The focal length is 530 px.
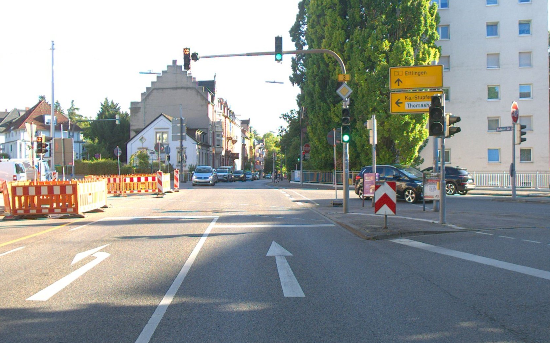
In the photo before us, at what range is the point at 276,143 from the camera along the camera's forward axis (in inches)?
2987

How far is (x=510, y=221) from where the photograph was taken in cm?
1497

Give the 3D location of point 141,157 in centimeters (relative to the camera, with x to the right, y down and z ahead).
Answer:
(-1854, -192, 7428)

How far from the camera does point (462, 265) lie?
8670 mm

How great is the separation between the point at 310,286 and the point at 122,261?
363cm

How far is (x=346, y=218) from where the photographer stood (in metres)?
16.3

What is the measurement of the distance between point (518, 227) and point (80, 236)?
11027mm

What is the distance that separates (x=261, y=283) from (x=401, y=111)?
12032 mm

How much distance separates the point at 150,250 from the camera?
10350mm

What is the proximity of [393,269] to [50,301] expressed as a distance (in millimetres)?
4934

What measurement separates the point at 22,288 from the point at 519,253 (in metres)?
8.39

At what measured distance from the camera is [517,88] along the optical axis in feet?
157

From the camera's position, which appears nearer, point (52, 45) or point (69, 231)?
point (69, 231)

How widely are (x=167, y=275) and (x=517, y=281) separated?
5.05m

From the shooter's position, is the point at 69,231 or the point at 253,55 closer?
the point at 69,231

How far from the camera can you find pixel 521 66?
158 ft

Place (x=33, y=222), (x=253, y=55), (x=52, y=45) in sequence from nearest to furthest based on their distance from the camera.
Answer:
(x=33, y=222) → (x=253, y=55) → (x=52, y=45)

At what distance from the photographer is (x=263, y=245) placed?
35.3 feet

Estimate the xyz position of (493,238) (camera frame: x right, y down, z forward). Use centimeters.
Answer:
(492, 144, 1199)

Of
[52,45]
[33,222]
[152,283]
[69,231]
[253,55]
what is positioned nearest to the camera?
[152,283]

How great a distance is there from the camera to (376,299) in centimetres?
657

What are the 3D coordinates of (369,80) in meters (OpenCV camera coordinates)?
(7.49, -6.88, 41.92)

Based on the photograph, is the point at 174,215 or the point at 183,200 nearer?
the point at 174,215
